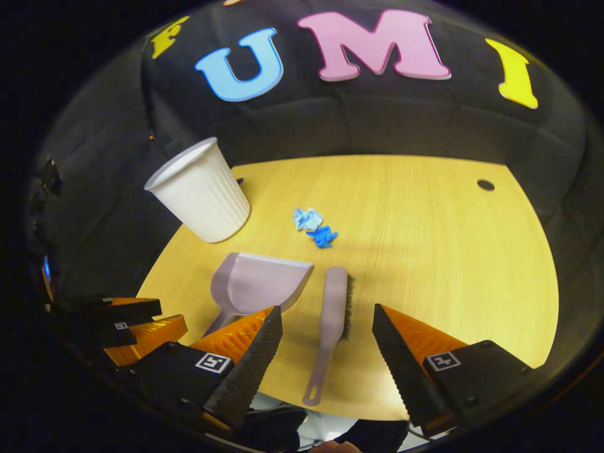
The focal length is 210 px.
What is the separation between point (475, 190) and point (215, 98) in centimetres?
90.6

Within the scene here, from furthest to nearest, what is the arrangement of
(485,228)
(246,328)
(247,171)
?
(247,171), (485,228), (246,328)

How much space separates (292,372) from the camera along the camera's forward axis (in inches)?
9.94

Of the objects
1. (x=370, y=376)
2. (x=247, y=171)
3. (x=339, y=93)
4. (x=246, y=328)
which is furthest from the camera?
(x=247, y=171)

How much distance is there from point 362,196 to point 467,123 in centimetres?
41.2

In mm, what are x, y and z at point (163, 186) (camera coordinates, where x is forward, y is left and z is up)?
(317, 272, 88)

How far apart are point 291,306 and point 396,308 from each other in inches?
7.29

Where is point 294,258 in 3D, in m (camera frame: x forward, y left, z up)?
(0.418, 0.017, -0.077)

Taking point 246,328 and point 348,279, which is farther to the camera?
point 348,279

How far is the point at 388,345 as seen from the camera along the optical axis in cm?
9.5

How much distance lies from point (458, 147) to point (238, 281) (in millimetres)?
730

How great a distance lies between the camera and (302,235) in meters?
0.46

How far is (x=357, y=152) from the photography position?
2.017ft

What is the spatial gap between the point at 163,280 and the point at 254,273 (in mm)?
331

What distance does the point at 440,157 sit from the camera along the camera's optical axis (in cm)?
50.1

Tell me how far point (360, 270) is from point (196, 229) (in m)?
0.39

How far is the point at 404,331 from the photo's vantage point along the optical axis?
0.304ft

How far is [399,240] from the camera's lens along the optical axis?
1.212ft

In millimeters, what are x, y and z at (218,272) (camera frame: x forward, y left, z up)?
(397, 181, -109)

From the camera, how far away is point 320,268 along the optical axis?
0.38 meters

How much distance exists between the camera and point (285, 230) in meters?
0.48

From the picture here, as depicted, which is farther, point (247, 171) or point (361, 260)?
point (247, 171)
